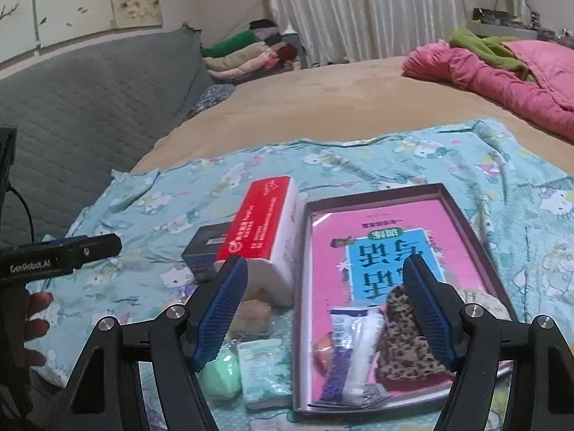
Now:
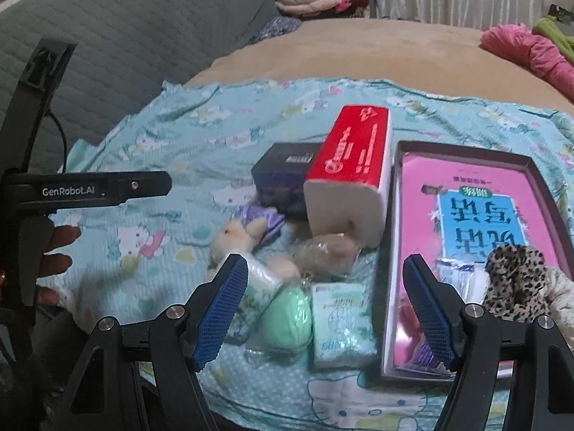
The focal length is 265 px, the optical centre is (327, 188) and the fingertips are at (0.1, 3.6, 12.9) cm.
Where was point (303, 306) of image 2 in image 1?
[230, 361]
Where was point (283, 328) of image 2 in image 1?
[216, 380]
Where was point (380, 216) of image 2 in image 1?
[282, 281]
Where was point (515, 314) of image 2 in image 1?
[415, 346]
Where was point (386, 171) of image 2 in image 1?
[285, 240]
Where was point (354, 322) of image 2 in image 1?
[270, 371]
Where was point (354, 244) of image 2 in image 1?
[263, 307]
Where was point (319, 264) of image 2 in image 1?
[238, 327]
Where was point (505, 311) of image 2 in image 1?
[405, 345]
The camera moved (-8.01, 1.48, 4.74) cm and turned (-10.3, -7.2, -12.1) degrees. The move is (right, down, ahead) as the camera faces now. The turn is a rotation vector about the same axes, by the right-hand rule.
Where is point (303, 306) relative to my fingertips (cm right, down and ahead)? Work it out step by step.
In image 1: (230, 361)
Lens distortion: too large to triangulate
Estimated depth ≈ 20.2 cm
Right of the camera ≈ -2.0 cm
Down from the camera ≈ 9.7 cm
Offset = (right, down, depth) − fingertips = (-2.0, 9.7, 20.2) − (0.1, 3.6, 12.9) = (-2.1, 6.1, 7.3) cm
Is that point where the fingertips would close? no
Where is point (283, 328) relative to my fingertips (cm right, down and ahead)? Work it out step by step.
In image 1: (216, 380)
Lens distortion: too large to triangulate
Estimated depth ≈ 18.5 cm
Right of the camera ≈ -3.5 cm
Down from the camera ≈ 11.0 cm
Offset = (right, down, depth) − fingertips = (-3.5, 11.0, 18.5) − (0.1, 3.6, 12.9) = (-3.6, 7.4, 5.6) cm
Is that point where the fingertips would close? no
